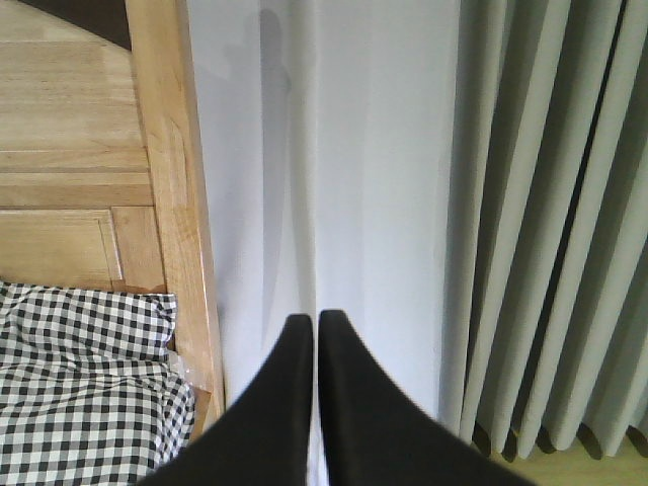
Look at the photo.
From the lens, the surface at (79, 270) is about 77.7 centimeters away.
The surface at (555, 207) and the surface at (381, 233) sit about 34.5 centimeters from each other.
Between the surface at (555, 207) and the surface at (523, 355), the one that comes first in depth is the surface at (555, 207).
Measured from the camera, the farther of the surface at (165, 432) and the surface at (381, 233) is the surface at (381, 233).
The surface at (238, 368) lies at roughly 91.8 centimeters from the camera.
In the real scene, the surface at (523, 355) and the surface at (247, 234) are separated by 65.7 centimeters, point to point.
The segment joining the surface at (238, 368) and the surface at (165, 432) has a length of 26.2 centimeters.
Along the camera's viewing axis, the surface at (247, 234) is 87.4 centimeters out.
